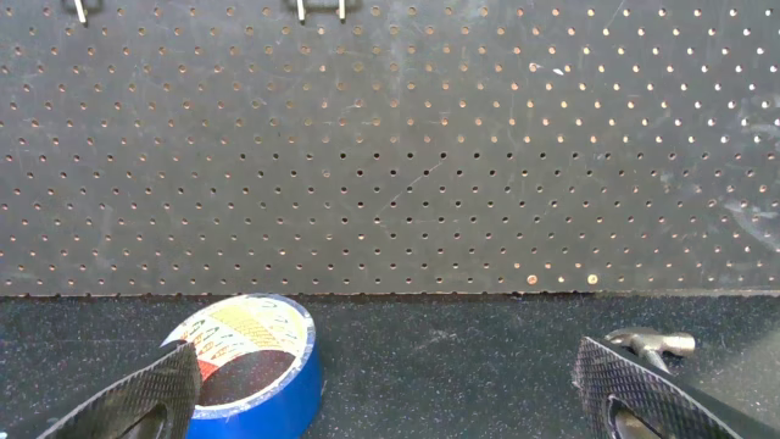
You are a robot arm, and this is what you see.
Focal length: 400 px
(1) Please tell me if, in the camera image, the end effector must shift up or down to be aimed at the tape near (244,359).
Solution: Seen from the hand camera, aiming at the tape near (244,359) calls for a shift down.
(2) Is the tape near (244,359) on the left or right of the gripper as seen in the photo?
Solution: From the hand's current position, the tape near (244,359) is to the left.
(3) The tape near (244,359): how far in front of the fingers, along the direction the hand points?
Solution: Along where the gripper points, the separation between its tips and the tape near (244,359) is 12.1 centimetres.
